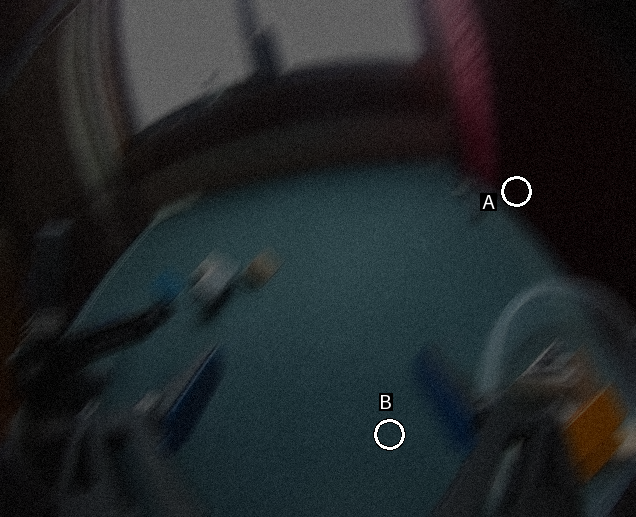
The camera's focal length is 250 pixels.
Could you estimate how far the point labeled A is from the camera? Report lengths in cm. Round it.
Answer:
31 centimeters.
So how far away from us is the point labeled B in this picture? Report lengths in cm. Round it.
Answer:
13 centimeters.
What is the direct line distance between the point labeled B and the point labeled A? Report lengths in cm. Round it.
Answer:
44 centimeters.
